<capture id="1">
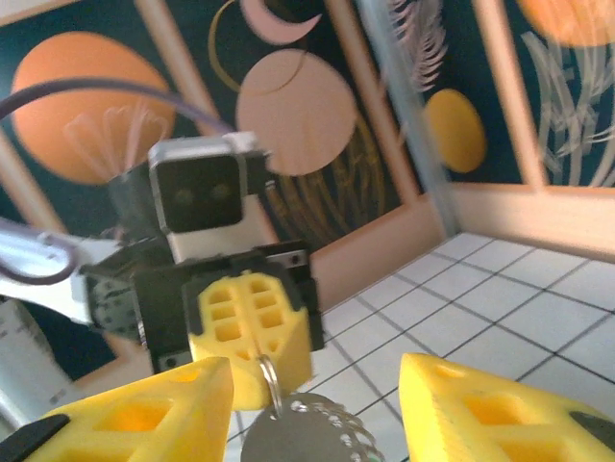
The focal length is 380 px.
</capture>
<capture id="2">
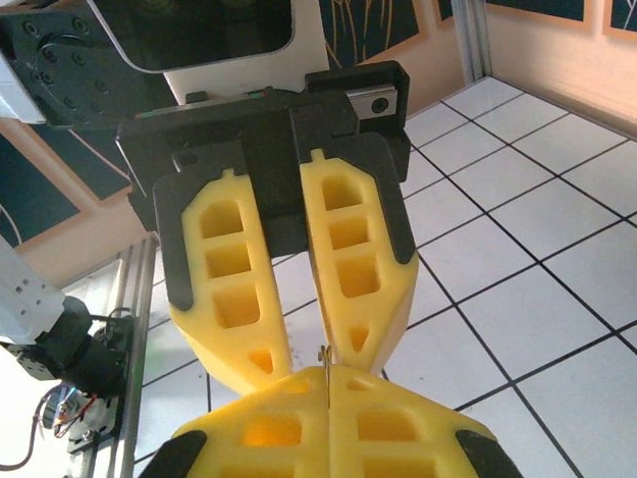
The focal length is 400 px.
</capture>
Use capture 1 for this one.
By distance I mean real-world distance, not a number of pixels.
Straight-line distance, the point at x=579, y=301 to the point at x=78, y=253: 62 cm.
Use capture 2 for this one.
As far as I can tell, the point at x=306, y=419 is 7 cm from the camera.
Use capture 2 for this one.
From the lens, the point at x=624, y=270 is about 38 cm away.
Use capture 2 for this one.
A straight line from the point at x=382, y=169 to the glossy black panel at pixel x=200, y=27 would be 6 cm long.
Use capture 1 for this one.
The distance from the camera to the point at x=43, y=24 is 64 cm.
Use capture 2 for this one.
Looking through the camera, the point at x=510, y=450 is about 32 cm away.
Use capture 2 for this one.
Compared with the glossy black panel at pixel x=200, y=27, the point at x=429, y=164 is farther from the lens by 52 cm.
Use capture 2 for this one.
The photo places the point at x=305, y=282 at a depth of 55 cm.
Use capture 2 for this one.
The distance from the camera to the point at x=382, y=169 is 12 cm.
